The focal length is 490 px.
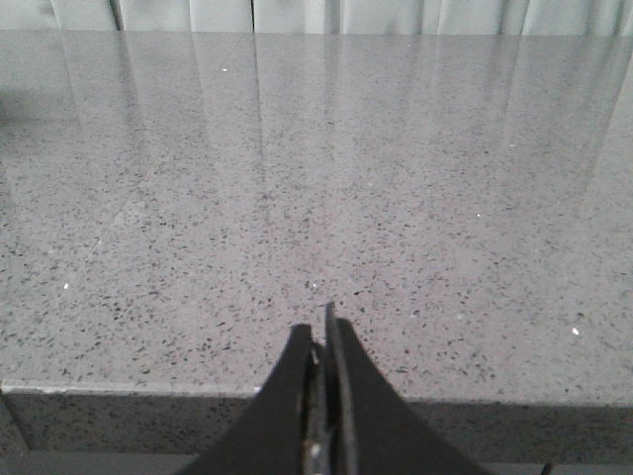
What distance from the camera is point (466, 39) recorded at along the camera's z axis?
2.272 ft

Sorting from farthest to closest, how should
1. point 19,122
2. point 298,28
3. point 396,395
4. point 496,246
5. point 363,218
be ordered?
1. point 298,28
2. point 19,122
3. point 363,218
4. point 496,246
5. point 396,395

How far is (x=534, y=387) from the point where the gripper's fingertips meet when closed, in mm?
107

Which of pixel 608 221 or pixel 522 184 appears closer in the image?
pixel 608 221

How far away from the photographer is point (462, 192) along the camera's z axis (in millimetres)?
309

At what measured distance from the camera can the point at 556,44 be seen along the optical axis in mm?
666

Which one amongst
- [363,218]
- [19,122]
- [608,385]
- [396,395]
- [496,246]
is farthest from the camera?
[19,122]

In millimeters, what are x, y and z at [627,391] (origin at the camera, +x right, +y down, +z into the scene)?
(116, 61, 182)

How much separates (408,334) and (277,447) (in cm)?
14.5

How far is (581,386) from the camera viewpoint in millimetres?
184

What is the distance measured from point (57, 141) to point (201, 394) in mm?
277

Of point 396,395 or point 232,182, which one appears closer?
point 396,395

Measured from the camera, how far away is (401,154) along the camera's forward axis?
0.357m

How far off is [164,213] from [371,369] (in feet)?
0.728

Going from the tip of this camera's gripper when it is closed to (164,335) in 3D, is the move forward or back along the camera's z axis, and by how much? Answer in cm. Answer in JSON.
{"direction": "forward", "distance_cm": 8.7}

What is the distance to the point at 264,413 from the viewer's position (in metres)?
0.077

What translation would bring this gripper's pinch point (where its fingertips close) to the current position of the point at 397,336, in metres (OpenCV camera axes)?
(0.032, 0.014, 0.088)

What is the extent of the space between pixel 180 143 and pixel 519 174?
24.6cm

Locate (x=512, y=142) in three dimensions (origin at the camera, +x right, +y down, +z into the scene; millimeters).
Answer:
(154, -65, 378)

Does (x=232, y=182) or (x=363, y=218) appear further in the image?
(x=232, y=182)

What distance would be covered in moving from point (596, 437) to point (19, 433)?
8.72 inches

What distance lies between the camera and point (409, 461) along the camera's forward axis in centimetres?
6.3

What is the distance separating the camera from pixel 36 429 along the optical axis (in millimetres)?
189

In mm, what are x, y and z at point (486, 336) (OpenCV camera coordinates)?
(72, 46, 204)

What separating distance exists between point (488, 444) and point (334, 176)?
18.8cm

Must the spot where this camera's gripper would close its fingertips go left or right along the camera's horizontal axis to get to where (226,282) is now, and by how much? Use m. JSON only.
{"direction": "left", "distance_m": 0.045}

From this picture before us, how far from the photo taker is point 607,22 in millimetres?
703
